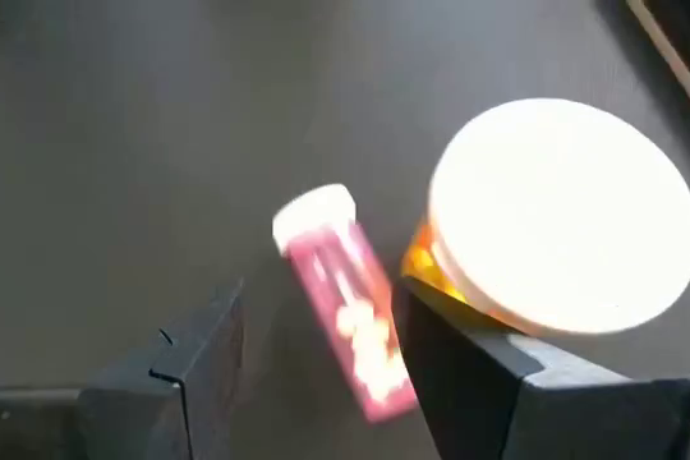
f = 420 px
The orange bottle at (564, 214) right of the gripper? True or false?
true

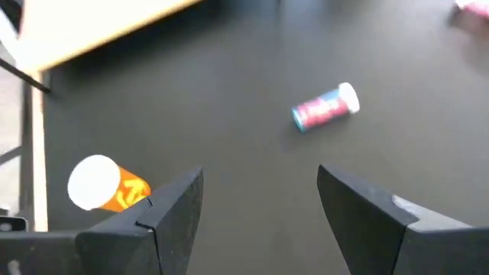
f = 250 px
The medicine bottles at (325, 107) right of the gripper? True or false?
true

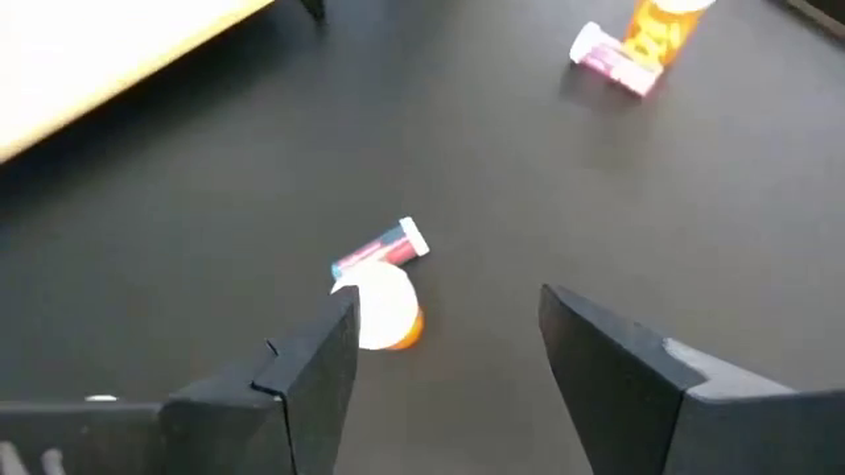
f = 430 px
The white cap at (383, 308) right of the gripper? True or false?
false

